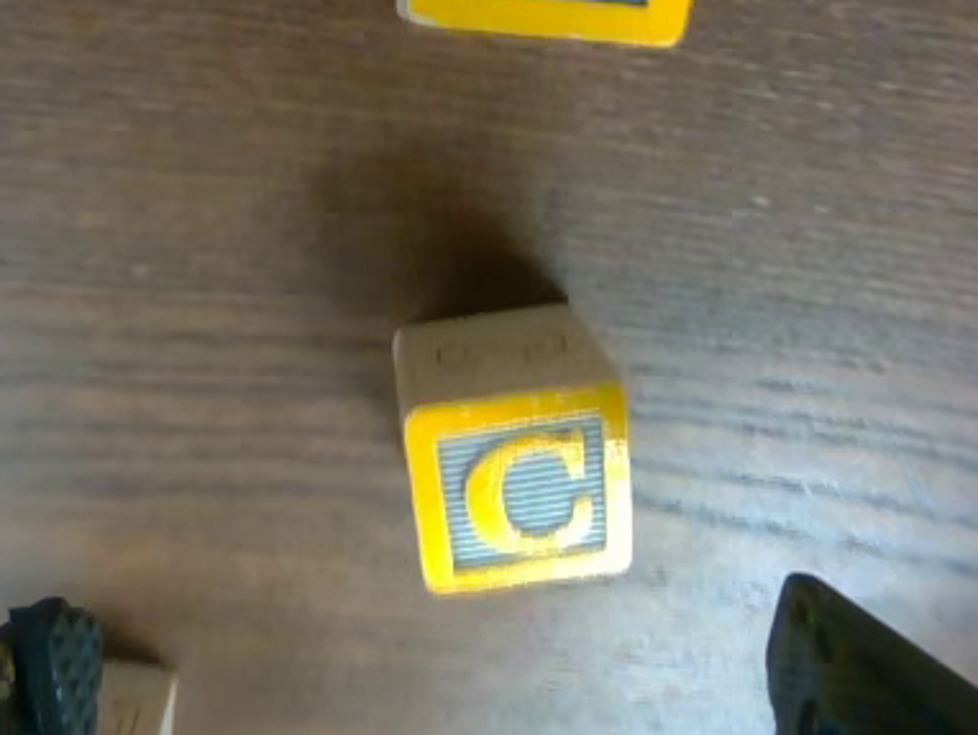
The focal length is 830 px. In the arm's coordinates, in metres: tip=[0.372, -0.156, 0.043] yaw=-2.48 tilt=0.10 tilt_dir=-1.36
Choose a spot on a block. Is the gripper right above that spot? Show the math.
Block: pixel (510, 382)
Going straight down, the gripper lands at: (387, 437)
Error right in the picture ≈ 0.016 m
Error up in the picture ≈ 0.022 m
Picture right, in the arm's axes = (cos(yaw), sin(yaw)) = (cos(-2.48), sin(-2.48)) = (-0.789, -0.614)
Picture up, in the arm's axes = (-sin(yaw), cos(yaw)) = (0.614, -0.789)
Move = error right × picture right + error up × picture up = 0.016 × (-0.789, -0.614) + 0.022 × (0.614, -0.789) = (0.001, -0.027) m
New position = tip + move = (0.372, -0.156) + (0.001, -0.027) = (0.373, -0.183) m
Length of the move = √(0.001² + (-0.027)²) = 0.027 m
Lined up (within 0.02 m)? 0.027 ≥ 0.02, so no
